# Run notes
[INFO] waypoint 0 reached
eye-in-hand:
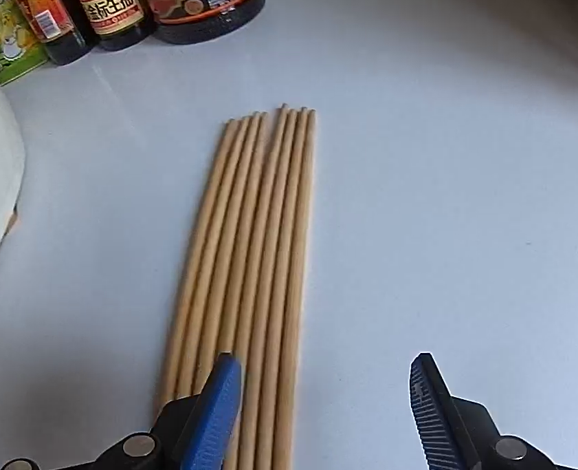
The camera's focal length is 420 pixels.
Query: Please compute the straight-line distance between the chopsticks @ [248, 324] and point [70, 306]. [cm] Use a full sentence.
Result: From the chopsticks @ [248, 324] to point [70, 306] it is 11.1cm.
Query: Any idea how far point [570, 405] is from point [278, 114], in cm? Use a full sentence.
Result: The distance separating point [570, 405] and point [278, 114] is roughly 22.9cm.
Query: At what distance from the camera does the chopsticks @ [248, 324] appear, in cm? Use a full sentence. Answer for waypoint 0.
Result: Relative to the camera, the chopsticks @ [248, 324] sit at a depth of 18.6cm.
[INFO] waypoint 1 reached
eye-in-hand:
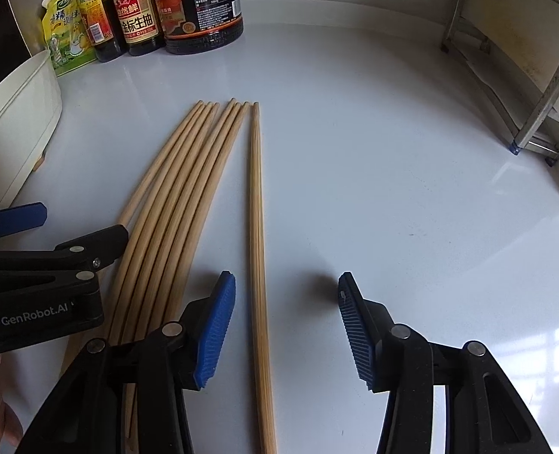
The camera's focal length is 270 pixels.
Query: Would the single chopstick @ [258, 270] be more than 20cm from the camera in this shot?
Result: Nope
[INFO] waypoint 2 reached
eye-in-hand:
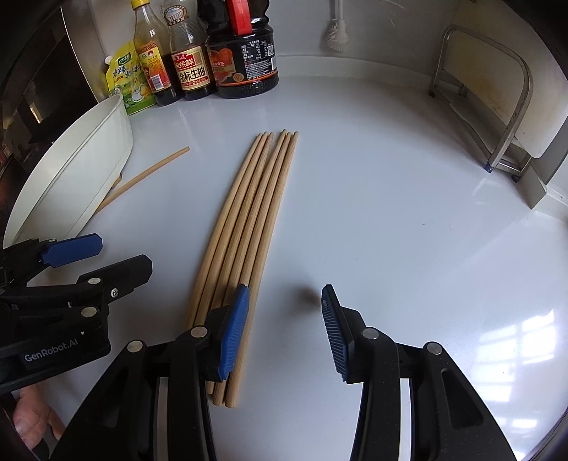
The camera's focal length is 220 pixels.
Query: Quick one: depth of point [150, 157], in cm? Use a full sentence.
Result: The camera sees point [150, 157] at a depth of 22.2cm.
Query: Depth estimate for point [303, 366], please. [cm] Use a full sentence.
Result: The camera depth at point [303, 366] is 11.2cm.
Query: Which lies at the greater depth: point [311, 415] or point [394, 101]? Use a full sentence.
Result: In this photo, of point [311, 415] and point [394, 101], the more distant one is point [394, 101].
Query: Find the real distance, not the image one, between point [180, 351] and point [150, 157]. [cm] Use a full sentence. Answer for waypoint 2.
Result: The straight-line distance between point [180, 351] and point [150, 157] is 25.1cm.
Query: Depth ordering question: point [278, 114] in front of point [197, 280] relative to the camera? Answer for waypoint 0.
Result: Nope
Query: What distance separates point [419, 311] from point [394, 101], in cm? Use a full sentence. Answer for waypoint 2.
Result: The Euclidean distance from point [419, 311] to point [394, 101] measures 30.1cm.
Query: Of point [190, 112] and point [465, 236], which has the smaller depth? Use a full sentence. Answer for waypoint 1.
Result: Between point [190, 112] and point [465, 236], the lens is nearest to point [465, 236].
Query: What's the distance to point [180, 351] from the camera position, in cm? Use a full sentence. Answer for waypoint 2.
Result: Point [180, 351] sits 6.5cm from the camera.
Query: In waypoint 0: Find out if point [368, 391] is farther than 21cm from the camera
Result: Nope
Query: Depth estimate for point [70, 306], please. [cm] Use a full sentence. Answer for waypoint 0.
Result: Point [70, 306] sits 21.6cm from the camera.
